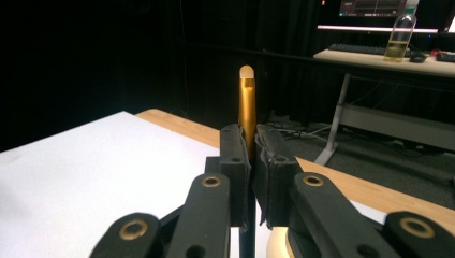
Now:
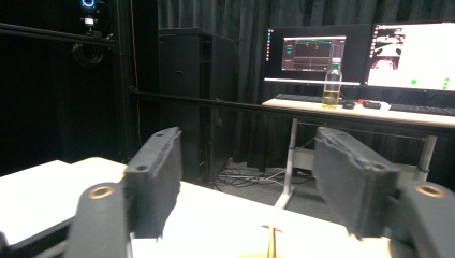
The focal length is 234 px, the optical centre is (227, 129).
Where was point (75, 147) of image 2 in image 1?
[130, 97]
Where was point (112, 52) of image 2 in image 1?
[159, 1]
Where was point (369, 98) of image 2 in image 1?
[446, 49]
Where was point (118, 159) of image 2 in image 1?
[167, 108]
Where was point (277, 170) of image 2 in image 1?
[321, 125]
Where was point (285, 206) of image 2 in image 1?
[326, 163]
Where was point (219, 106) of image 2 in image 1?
[267, 59]
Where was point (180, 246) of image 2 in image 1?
hidden
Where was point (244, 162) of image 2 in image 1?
[286, 116]
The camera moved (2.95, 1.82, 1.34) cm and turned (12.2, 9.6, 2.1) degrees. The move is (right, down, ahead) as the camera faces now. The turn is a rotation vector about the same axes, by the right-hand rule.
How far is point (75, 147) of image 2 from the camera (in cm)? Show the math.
In image 1: (130, 97)
Lens distortion: small
With the camera's turn undone = (130, 97) rotated by (-12.2, -9.6, -2.1) degrees = (80, 151)
Disparity in x = 80 - 75 = 5 px, too small to triangulate
Estimated depth: about 131.5 cm
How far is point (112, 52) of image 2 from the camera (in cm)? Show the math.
In image 1: (159, 1)
Lens distortion: small
With the camera's turn undone = (159, 1) rotated by (-12.2, -9.6, -2.1) degrees = (118, 57)
Disparity in x = 118 - 112 = 6 px, too small to triangulate
Estimated depth: about 137.9 cm
